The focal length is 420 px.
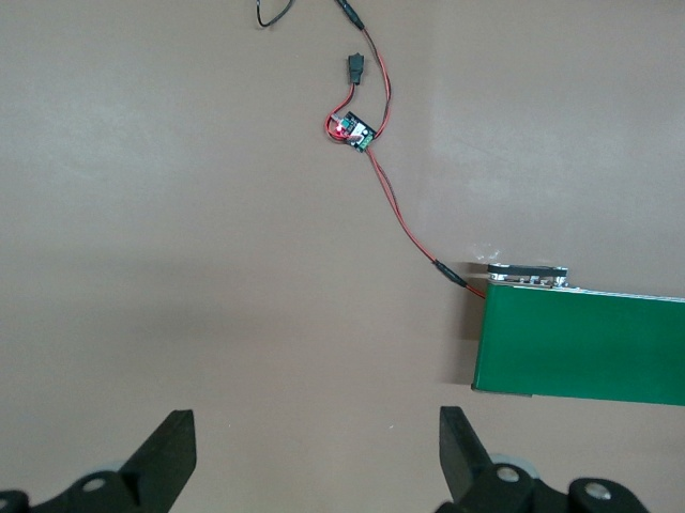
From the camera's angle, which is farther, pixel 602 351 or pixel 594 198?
pixel 594 198

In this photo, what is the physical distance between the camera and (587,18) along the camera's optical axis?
0.565m

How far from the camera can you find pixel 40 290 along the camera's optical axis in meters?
0.604

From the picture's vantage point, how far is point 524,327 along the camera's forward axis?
0.556 meters

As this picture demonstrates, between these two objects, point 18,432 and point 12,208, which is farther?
point 18,432

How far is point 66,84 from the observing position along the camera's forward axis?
56.4cm

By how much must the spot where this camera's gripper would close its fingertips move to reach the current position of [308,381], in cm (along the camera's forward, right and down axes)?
(46.9, -4.6, 12.1)

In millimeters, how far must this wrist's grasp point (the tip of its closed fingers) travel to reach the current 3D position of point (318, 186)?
460

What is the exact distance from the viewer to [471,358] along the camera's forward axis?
633 mm

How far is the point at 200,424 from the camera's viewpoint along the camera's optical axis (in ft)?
2.098

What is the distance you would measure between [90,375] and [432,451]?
54.2cm

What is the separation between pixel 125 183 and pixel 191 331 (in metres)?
0.234

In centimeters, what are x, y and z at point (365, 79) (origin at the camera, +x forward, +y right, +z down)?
(57.2, 2.7, -25.1)

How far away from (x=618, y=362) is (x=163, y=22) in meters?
0.774

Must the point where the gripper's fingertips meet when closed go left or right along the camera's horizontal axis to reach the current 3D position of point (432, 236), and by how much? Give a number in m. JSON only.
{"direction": "right", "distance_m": 0.137}

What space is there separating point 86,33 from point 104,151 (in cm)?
15.5

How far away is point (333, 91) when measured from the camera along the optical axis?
0.573 metres

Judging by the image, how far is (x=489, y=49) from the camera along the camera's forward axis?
1.867ft

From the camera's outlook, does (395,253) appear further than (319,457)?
No

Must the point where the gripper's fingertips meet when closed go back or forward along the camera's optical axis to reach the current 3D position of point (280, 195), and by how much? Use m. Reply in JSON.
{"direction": "forward", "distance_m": 0.428}

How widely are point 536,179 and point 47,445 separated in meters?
0.844

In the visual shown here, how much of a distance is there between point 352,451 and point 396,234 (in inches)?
13.71

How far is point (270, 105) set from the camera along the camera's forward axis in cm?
57.4

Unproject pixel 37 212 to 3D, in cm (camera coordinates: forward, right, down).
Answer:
(58.8, -44.1, -7.0)

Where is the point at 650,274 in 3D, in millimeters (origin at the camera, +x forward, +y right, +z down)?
(619, 458, 20)
